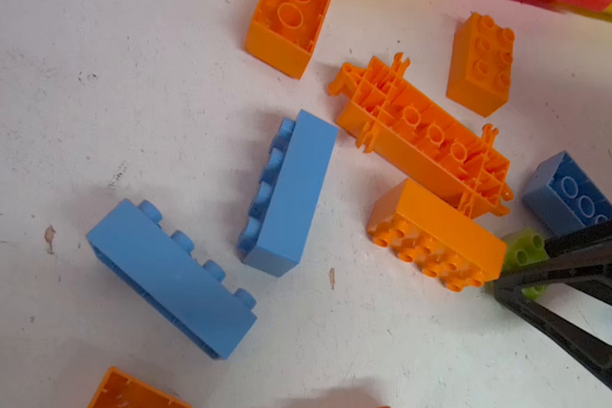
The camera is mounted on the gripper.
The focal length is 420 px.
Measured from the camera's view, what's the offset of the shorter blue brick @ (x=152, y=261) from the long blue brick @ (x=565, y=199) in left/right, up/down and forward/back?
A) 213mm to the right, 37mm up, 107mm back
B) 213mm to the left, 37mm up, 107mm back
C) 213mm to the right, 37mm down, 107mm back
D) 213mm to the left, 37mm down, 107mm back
D
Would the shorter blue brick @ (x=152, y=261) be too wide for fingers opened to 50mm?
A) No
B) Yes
A
